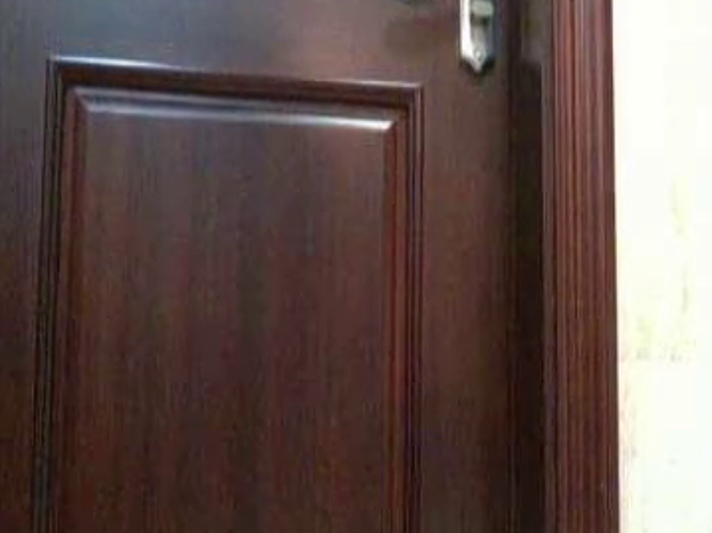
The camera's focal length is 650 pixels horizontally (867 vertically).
lens-to-spot at (709,357) distance: 72.2 centimetres
depth to the spot at (407,325): 79.1 centimetres
camera depth of the spot at (582,115): 73.0 centimetres
